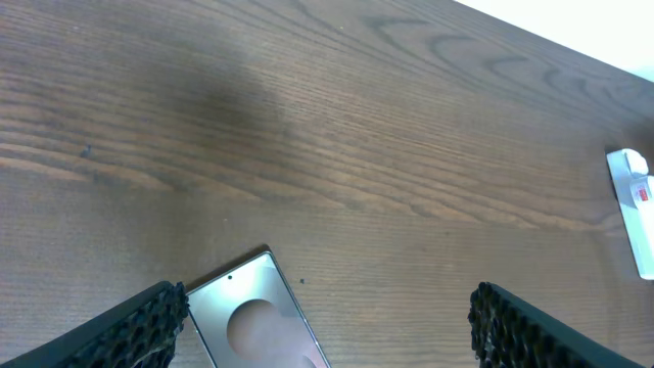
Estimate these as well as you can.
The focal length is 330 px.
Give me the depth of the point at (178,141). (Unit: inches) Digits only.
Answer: 11.5
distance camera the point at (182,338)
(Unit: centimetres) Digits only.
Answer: 25.1
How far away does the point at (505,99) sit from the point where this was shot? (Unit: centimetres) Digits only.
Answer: 49.3
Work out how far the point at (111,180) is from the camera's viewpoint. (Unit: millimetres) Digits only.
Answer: 263
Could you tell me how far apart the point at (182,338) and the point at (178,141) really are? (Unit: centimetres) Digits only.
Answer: 16.2
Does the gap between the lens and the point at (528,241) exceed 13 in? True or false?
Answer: true
